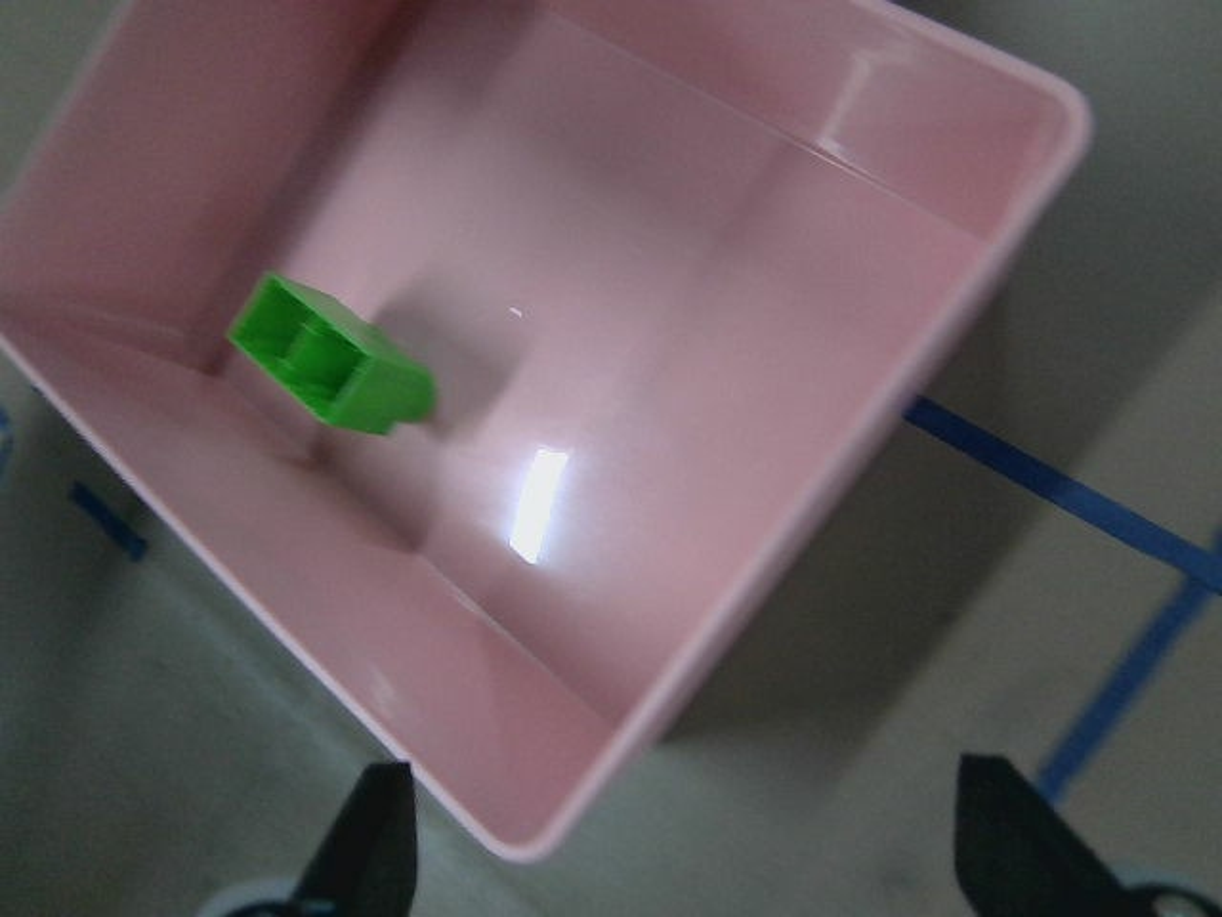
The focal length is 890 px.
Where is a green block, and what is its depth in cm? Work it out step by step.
Pixel: (337, 363)
Endpoints: (252, 293), (405, 421)
Apparent size = sqrt((405 - 252)^2 + (421 - 293)^2) = 199 px
Actual size: about 7.5 cm
Depth = focal length * actual size / apparent size = 890 * 7.5 / 199 = 33.5 cm
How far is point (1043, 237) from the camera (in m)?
0.302
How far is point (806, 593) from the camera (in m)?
0.317
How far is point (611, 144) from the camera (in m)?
0.361
